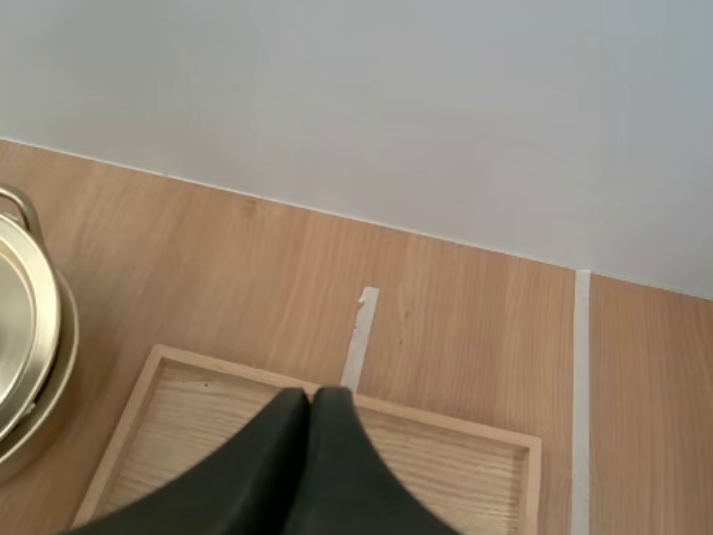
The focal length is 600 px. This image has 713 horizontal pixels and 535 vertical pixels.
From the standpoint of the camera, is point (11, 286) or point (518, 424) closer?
point (11, 286)

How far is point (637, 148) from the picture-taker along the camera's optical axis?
0.364 meters

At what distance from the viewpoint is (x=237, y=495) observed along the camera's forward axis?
2.82 inches

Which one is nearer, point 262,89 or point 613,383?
point 262,89

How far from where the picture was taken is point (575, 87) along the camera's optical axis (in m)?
0.336

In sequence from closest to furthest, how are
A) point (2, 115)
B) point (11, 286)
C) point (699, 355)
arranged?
point (11, 286) < point (699, 355) < point (2, 115)

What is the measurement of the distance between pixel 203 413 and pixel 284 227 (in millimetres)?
160

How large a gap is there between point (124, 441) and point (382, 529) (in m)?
0.348

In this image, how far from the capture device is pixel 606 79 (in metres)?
0.328

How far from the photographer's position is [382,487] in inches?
3.06

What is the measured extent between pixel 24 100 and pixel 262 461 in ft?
1.545

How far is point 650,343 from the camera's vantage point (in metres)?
0.453

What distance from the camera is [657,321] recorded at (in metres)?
0.463

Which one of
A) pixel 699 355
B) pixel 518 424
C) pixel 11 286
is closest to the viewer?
pixel 11 286

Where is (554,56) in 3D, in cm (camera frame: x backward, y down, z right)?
(-32.3, -11.6, 10.9)

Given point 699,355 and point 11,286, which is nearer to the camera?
point 11,286

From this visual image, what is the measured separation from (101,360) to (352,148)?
0.226 m

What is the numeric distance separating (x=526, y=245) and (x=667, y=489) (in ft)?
0.650

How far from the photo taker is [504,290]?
0.468 m

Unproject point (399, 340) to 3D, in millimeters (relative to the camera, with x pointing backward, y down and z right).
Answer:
(-441, 53, 31)

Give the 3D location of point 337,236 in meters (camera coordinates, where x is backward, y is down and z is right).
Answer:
(-0.484, -0.025, -0.015)

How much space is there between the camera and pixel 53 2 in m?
0.369

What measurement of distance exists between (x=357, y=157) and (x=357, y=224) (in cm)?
7.4
